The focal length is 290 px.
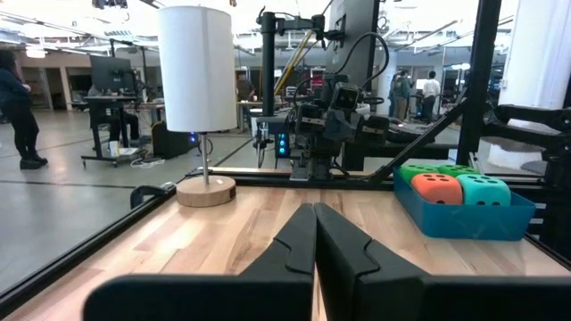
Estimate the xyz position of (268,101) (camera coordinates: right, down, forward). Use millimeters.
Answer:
(-81, -253, 1181)

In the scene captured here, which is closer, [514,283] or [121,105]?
[514,283]

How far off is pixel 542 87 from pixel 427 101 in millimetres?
1460

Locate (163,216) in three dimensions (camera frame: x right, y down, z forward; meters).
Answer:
(-0.259, 0.110, 0.600)

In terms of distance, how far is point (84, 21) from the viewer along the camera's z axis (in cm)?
529.9

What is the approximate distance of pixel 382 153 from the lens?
1085mm

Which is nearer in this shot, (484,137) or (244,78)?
(484,137)

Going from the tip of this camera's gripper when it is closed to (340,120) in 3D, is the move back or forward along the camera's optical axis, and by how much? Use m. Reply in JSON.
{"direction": "forward", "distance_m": 0.449}

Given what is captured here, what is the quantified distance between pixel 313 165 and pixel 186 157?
4.337 metres

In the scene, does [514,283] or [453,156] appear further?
[453,156]

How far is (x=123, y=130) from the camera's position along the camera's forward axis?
435.2 cm

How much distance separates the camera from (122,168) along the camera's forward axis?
412.6 centimetres

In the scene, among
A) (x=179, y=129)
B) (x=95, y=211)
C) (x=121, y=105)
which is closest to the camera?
(x=179, y=129)

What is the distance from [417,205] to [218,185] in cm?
44.1

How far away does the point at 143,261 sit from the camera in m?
0.442

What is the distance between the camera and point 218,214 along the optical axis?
1.999 ft

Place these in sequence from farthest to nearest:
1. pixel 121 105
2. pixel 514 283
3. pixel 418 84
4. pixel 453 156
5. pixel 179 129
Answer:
pixel 418 84
pixel 121 105
pixel 453 156
pixel 179 129
pixel 514 283

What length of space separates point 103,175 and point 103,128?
1163mm

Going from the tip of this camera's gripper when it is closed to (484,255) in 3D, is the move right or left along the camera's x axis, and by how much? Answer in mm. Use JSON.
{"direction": "right", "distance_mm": 304}

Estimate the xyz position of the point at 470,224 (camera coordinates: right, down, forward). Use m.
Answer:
(0.315, 0.105, 0.494)

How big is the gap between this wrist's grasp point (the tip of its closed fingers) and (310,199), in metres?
0.591

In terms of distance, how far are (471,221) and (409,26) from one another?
17.536 ft

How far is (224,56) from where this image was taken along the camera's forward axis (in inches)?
23.71

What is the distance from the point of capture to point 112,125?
4.245 metres

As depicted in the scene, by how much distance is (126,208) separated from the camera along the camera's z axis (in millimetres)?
2859

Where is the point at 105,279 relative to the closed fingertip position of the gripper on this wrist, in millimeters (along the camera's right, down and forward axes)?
(-264, 143, 289)

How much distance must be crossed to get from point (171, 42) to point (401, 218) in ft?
1.897
